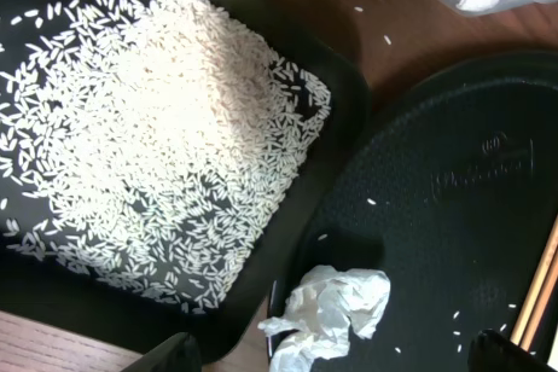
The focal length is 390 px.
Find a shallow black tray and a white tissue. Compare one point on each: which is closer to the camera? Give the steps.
Shallow black tray: pixel (28, 289), depth ≈ 20.1 cm
White tissue: pixel (339, 298), depth ≈ 24.2 cm
Compare the depths: 20.1 < 24.2
Closer: shallow black tray
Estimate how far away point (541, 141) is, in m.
0.293
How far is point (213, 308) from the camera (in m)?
0.253
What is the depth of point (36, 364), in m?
0.230
